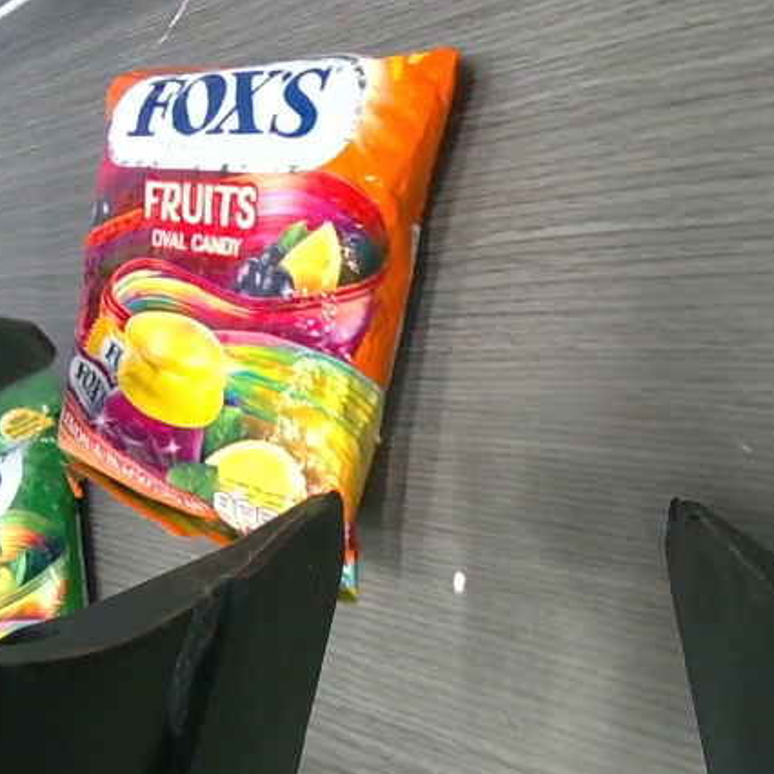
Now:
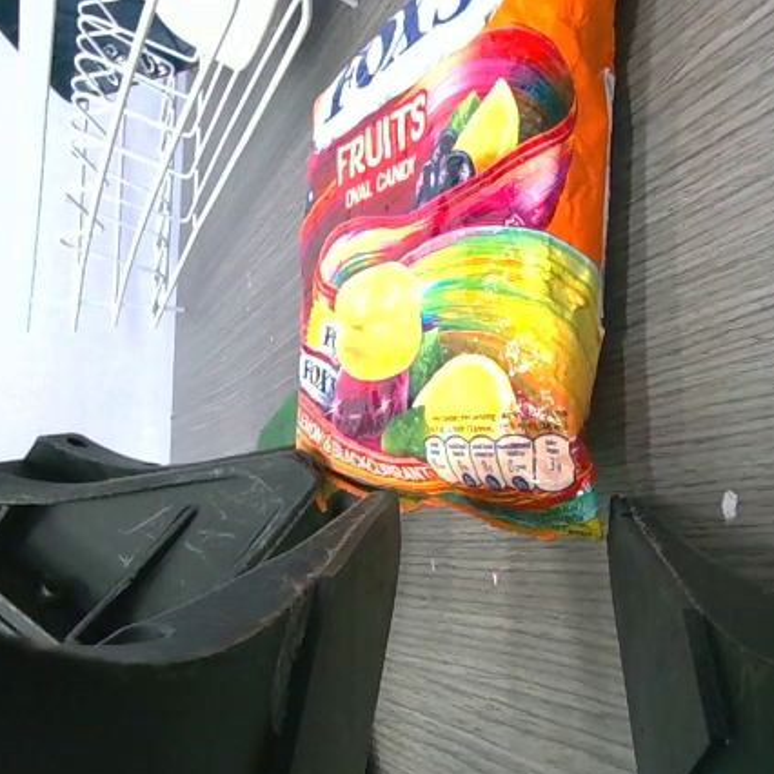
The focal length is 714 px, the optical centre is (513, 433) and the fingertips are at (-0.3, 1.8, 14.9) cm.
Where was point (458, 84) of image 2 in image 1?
[291, 207]
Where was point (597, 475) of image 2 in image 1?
[360, 549]
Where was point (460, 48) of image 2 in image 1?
[296, 172]
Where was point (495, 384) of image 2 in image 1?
[288, 473]
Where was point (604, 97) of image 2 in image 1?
[410, 251]
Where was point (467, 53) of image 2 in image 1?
[302, 182]
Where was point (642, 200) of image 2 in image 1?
[426, 329]
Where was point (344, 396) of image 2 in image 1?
[119, 417]
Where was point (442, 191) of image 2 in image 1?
[265, 296]
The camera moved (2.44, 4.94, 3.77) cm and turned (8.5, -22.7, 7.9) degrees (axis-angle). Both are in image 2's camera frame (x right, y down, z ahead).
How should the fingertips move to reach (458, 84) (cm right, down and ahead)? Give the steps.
Same point in image 1: (291, 207)
Lens distortion: small
Corrected for the turn = (291, 207) rotated by (-8.5, 22.7, -7.9) degrees = (563, 339)
Disparity in y = 339 - 84 = 255 px
Pixels from centre = 339 - 433 = -94 px
Depth = (focal length × move down - pixels from centre × move ahead) / disparity = (714 × 4.94 - (-94) × 3.77) / 255 = (3527.16 - (-354.38)) / 255 = 3881.54 / 255 = 15.2 cm
Right of the camera = (x - centre x) × depth / focal length = (458 - 513) × 15.2 / 714 = -1.2 cm
Down from the camera = (y - centre y) × depth / focal length = (84 - 433) × 15.2 / 714 = -7.4 cm
Offset = (right, down, depth) - fingertips = (-1.2, -7.4, 15.2) - (-0.3, 1.8, 14.9) = (-0.9, -9.2, 0.3) cm
Between the fingers? no
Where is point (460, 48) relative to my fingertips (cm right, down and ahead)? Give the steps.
Same point in image 1: (296, 172)
Lens distortion: small
Corrected for the turn = (296, 172) rotated by (-8.5, 22.7, -7.9) degrees = (564, 307)
Disparity in y = 307 - 48 = 259 px
Pixels from centre = 307 - 433 = -126 px
Depth = (focal length × move down - pixels from centre × move ahead) / disparity = (714 × 4.94 - (-126) × 3.77) / 259 = (3527.16 - (-475.02)) / 259 = 4002.18 / 259 = 15.5 cm
Right of the camera = (x - centre x) × depth / focal length = (460 - 513) × 15.5 / 714 = -1.2 cm
Down from the camera = (y - centre y) × depth / focal length = (48 - 433) × 15.5 / 714 = -8.4 cm
Offset = (right, down, depth) - fingertips = (-1.2, -8.4, 15.5) - (-0.3, 1.8, 14.9) = (-0.9, -10.2, 0.6) cm
Between the fingers? no
